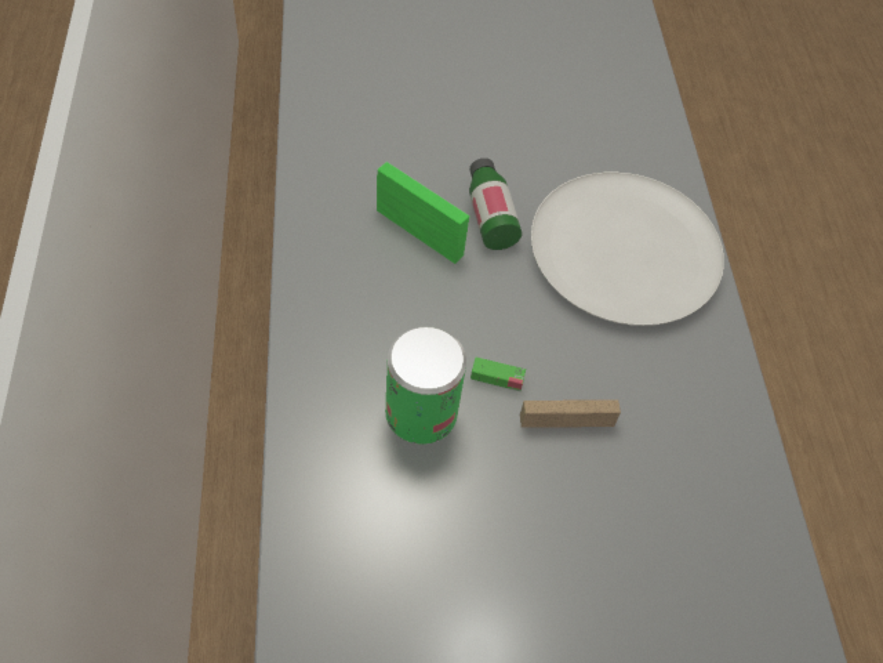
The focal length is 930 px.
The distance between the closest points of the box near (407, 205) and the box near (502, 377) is 13.4 cm.
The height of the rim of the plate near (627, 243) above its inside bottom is 1.3 cm.
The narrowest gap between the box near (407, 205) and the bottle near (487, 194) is 2.1 cm.
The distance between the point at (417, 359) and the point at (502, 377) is 13.8 cm.
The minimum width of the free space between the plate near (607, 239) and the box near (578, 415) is 10.6 cm.
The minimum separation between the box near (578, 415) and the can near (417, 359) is 6.5 cm.
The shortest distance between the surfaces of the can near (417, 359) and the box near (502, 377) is 3.0 cm.
